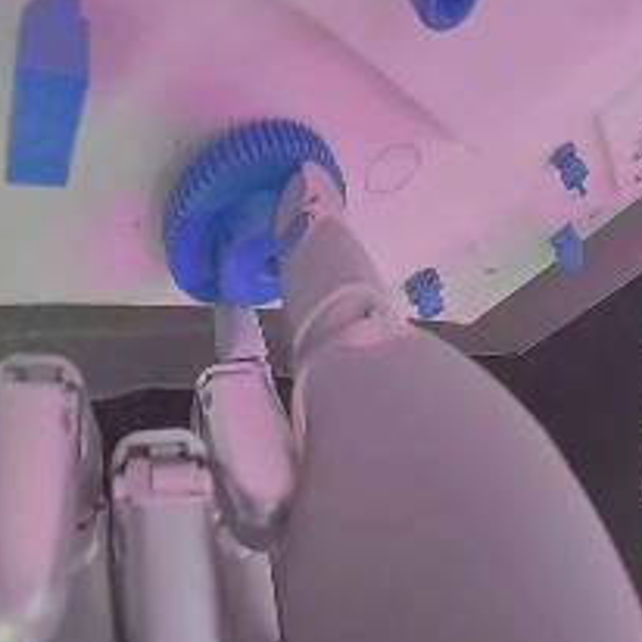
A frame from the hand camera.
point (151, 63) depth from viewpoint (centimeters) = 8.7
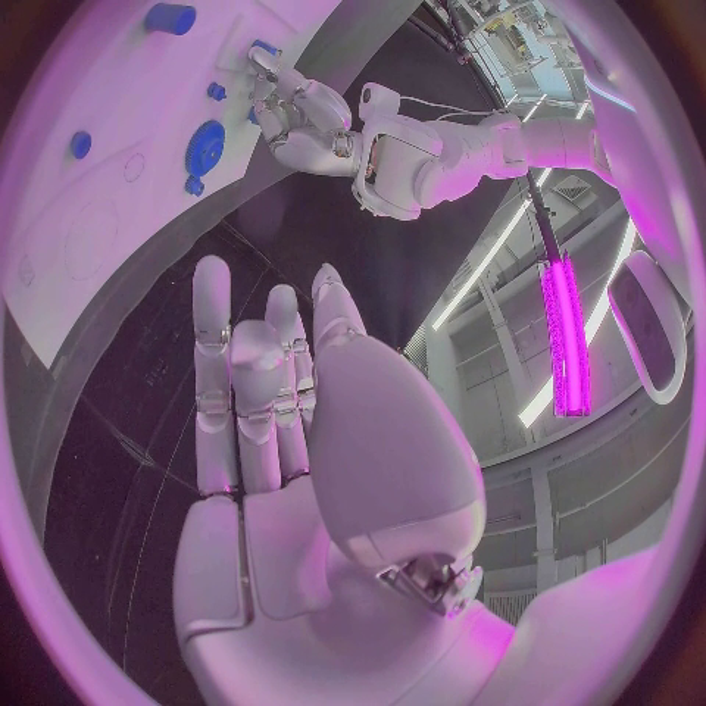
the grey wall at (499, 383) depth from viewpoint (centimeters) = 225.5
